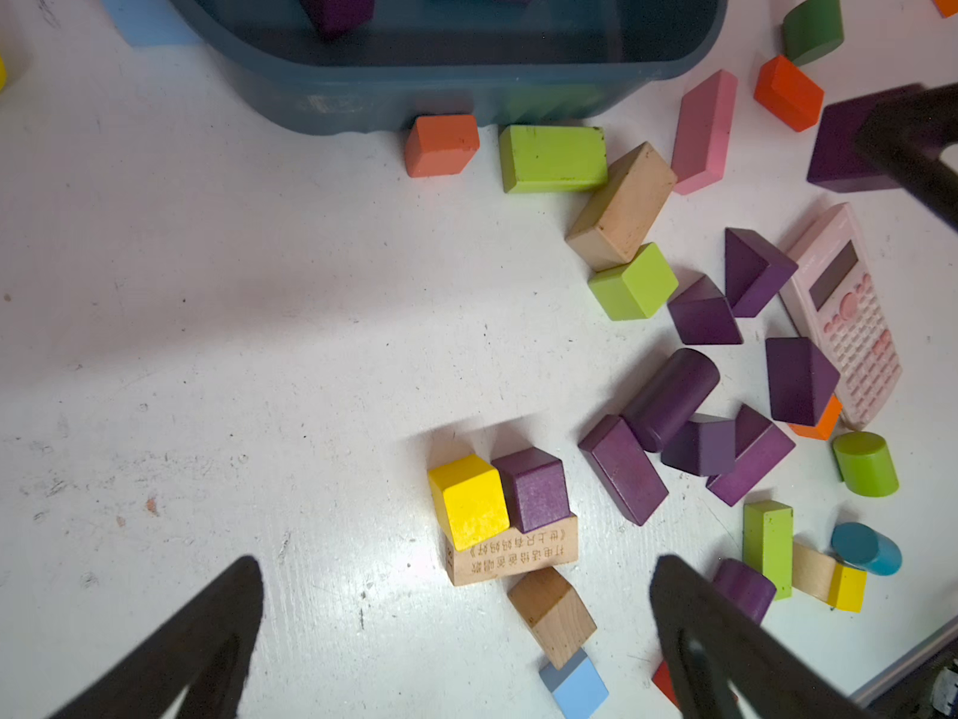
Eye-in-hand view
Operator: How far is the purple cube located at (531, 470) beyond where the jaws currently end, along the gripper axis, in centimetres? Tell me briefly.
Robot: About 9.2 centimetres.
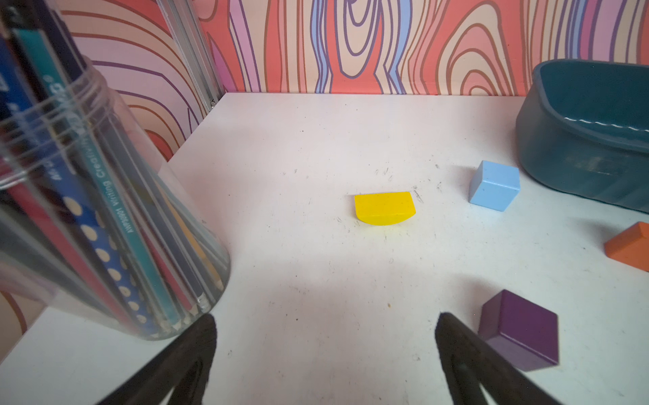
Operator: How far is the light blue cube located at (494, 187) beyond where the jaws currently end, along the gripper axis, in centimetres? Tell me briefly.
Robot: About 12.2 centimetres.
